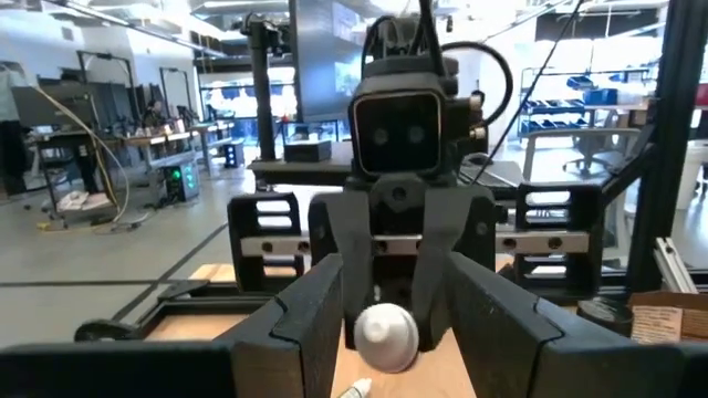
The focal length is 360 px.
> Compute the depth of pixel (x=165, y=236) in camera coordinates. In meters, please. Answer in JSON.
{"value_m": 3.507}
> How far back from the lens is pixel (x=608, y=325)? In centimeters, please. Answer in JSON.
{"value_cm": 31.4}
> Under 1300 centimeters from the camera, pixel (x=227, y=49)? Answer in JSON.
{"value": true}
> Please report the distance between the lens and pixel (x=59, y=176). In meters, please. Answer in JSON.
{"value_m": 4.361}
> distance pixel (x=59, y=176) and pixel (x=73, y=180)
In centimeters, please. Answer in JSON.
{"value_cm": 15.4}
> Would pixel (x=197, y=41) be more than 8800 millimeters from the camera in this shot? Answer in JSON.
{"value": false}
